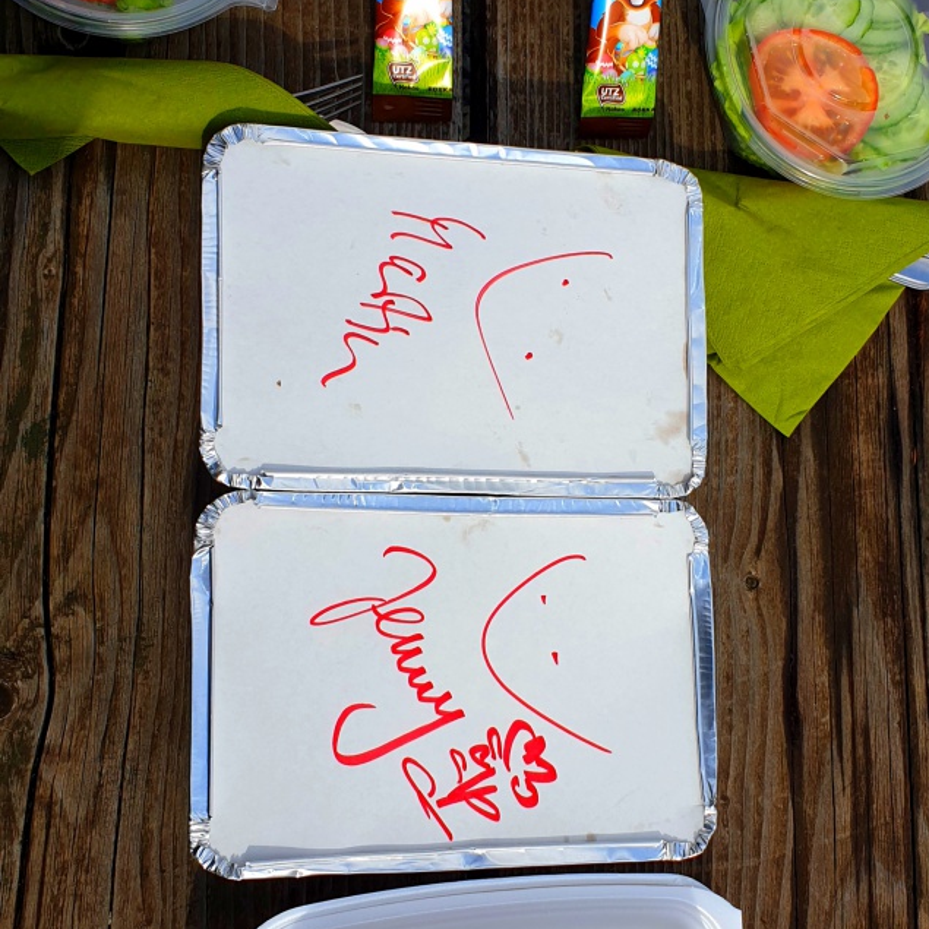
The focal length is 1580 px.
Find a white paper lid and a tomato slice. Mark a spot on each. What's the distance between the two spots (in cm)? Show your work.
White paper lid: pixel (449, 316), depth ≈ 64.2 cm
Tomato slice: pixel (812, 94), depth ≈ 66.7 cm
Offset across the image ≈ 18.0 cm
Depth offset = 66.7 − 64.2 = 2.5 cm
Straight-line distance = √(offset across the image² + depth offset²) = √(18.0² + 2.5²) = 18.2 cm
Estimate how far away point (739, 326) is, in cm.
69.1
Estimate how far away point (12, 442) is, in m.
0.644
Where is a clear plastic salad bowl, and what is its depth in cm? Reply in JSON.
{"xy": [843, 47], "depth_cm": 66.6}
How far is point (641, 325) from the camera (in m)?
0.655
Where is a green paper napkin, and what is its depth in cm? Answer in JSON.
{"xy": [803, 281], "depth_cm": 69.5}
